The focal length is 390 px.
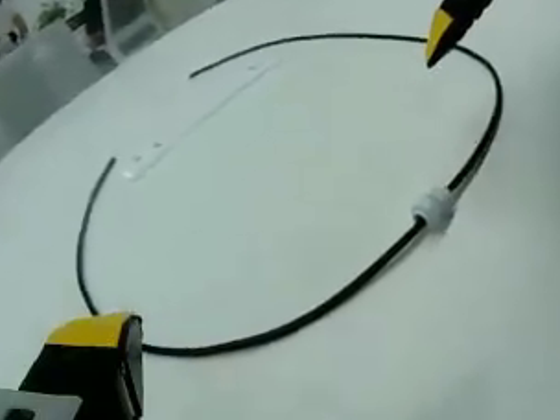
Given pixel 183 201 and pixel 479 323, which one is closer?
pixel 479 323

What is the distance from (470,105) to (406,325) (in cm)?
24.4

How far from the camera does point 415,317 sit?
0.226 m

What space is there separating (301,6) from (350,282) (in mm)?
767

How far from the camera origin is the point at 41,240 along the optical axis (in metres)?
0.465

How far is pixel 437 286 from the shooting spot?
0.235 meters

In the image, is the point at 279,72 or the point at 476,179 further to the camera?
the point at 279,72

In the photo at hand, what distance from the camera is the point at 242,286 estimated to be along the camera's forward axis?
29.8cm

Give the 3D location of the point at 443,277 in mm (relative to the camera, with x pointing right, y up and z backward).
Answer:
(104, -47, -237)

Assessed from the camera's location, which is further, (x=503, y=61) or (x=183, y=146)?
(x=183, y=146)

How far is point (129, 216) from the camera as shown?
0.423 meters

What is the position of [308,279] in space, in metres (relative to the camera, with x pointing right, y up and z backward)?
(0.019, -0.050, -0.280)

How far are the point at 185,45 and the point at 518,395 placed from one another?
0.974 m

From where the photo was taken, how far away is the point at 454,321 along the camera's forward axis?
0.701ft

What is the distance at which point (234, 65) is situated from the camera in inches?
25.92

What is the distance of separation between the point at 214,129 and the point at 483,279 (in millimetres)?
380

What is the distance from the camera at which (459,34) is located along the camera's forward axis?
26.7cm

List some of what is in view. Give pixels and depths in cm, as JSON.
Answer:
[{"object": "gland", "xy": [431, 209], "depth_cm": 27.1}]
